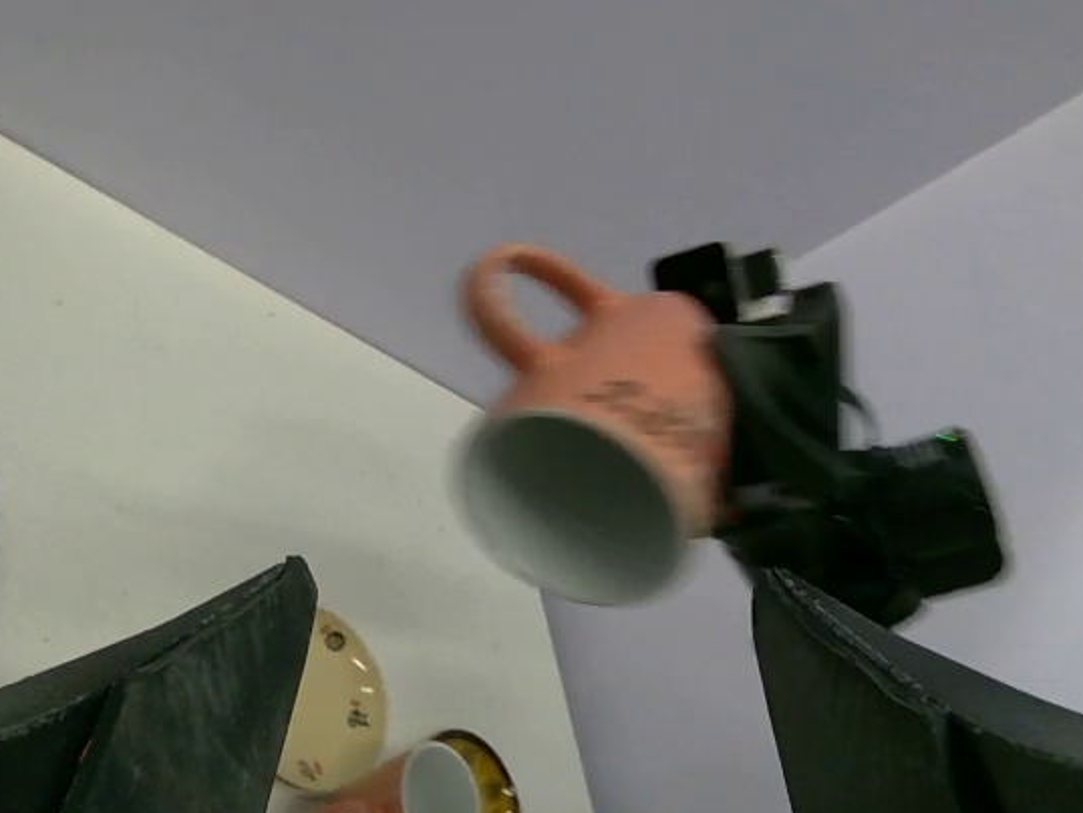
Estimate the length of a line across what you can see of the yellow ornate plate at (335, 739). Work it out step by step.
Actual size ≈ 13.4 cm
Edge pixels: (321, 792), (360, 640)
Size in the image = √((360 - 321)² + (792 - 640)²) = 157 px
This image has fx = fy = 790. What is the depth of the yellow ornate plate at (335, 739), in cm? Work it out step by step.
Depth = focal length × actual size / size in the image = 790 × 13.4 / 157 = 67.4 cm
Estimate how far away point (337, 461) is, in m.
0.794
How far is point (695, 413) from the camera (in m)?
0.209
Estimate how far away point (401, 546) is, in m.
0.823
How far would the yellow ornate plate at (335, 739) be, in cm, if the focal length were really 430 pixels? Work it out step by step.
Depth = focal length × actual size / size in the image = 430 × 13.4 / 157 = 36.7 cm
